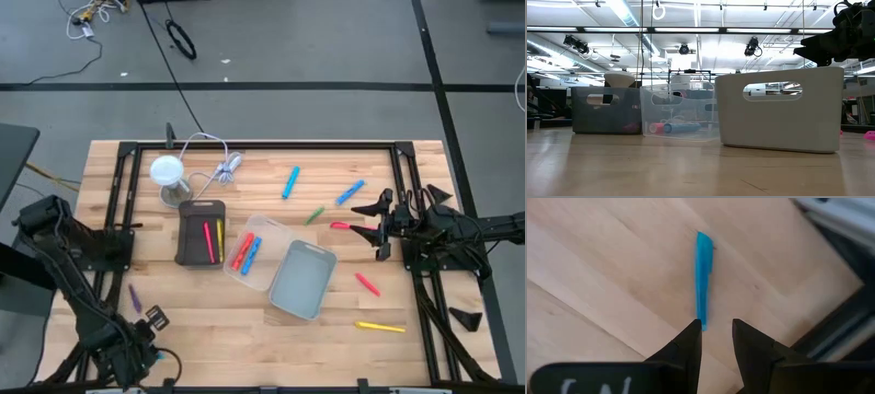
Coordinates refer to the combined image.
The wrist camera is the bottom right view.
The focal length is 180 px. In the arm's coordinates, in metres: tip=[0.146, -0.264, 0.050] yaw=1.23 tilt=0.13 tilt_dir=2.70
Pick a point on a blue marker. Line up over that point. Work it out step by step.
Blue marker: pixel (703, 274)
Where the gripper would land: (712, 304)
Gap right in the picture ≈ -0.008 m
Gap up in the picture ≈ 0.029 m
Picture right, in the arm's axes = (cos(yaw), sin(yaw)) = (cos(1.23), sin(1.23)) = (0.334, 0.942)
Picture up, in the arm's axes = (-sin(yaw), cos(yaw)) = (-0.942, 0.334)
Move = gap right × picture right + gap up × picture up = -0.008 × (0.334, 0.942) + 0.029 × (-0.942, 0.334) = (-0.030, 0.002) m
Goal = tip + move = (0.146, -0.264) + (-0.030, 0.002) = (0.116, -0.262) m
Distance to move = √((-0.030)² + 0.002²) = 0.030 m
Already lined up (within 0.02 m)? 0.030 ≥ 0.02, so no
